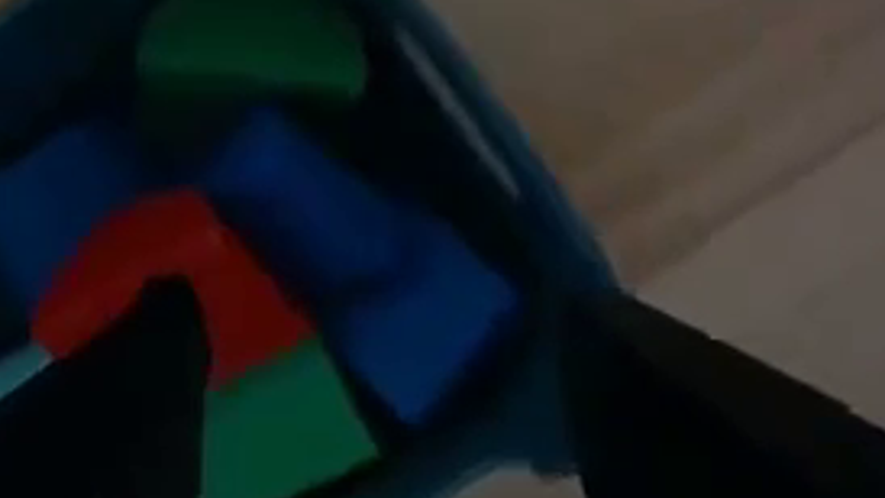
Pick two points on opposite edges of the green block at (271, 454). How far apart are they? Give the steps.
True span ≈ 2.3 cm
Edge pixels: (236, 382), (292, 495)
Apparent span = √((292 - 236)² + (495 - 382)²) = 126 px
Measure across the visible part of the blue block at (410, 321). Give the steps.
True span ≈ 2.9 cm
Edge pixels: (360, 379), (471, 253)
Apparent span = √((471 - 360)² + (379 - 253)²) = 168 px
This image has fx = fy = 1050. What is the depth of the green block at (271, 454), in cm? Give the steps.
Depth = focal length · true span / apparent span = 1050 · 2.3 / 126 = 19.2 cm
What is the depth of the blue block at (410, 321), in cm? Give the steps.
Depth = focal length · true span / apparent span = 1050 · 2.9 / 168 = 18.1 cm
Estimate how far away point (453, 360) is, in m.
0.177
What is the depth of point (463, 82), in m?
0.146
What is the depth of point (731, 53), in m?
0.201
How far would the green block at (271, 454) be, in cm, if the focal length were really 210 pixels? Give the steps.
Depth = focal length · true span / apparent span = 210 · 2.3 / 126 = 3.8 cm
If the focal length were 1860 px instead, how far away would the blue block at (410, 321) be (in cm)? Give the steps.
Depth = focal length · true span / apparent span = 1860 · 2.9 / 168 = 32.1 cm
